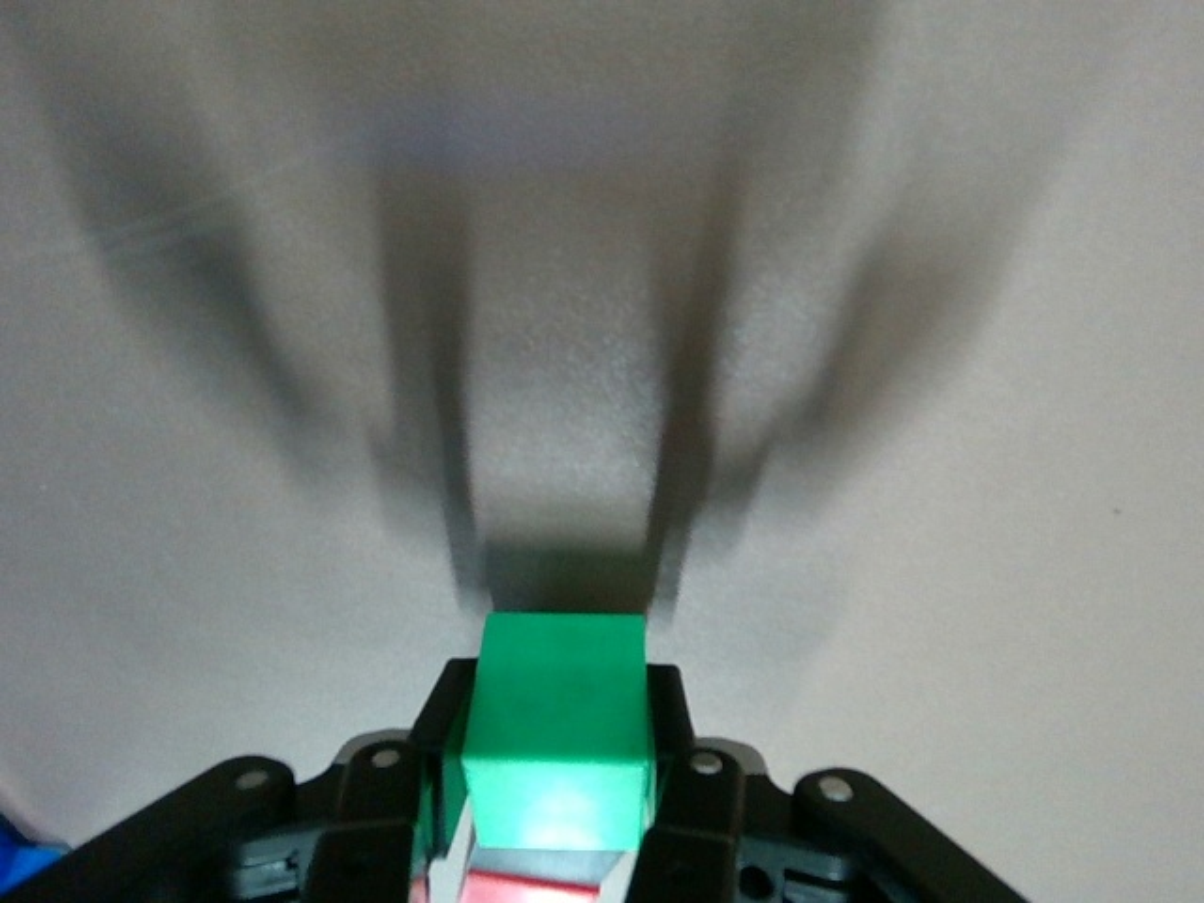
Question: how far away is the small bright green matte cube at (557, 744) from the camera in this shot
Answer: 122 mm

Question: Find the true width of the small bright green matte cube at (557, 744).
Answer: 31 mm

